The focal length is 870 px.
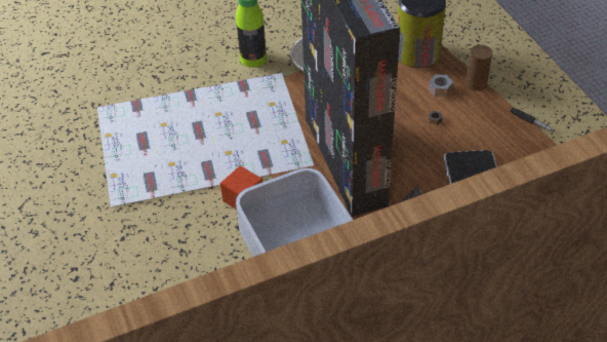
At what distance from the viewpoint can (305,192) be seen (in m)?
1.229

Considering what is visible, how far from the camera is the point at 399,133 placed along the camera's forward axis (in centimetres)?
131.8

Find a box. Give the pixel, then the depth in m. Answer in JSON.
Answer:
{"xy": [349, 71], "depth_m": 1.035}

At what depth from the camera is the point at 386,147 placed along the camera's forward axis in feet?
3.701

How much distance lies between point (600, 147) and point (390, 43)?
17.06 inches

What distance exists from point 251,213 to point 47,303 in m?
0.294

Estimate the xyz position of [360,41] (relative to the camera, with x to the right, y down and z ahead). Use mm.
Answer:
(64, -145, 983)

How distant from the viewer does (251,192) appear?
3.870 ft

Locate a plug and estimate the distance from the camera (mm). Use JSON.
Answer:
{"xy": [529, 118], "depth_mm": 1317}

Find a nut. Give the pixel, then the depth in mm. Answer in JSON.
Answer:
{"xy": [440, 81], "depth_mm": 1381}

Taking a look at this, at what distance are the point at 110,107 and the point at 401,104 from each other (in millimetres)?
456

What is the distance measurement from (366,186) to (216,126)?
0.941ft

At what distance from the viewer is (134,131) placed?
133.5 centimetres

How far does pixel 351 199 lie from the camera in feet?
3.897

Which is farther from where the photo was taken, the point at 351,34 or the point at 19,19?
the point at 19,19

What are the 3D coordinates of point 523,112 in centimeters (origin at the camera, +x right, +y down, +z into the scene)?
(33.5, -8.9, 132.5)

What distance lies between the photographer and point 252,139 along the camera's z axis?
1.318 m

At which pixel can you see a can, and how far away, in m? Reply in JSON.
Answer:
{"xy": [420, 26], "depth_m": 1.347}

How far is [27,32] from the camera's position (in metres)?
1.509
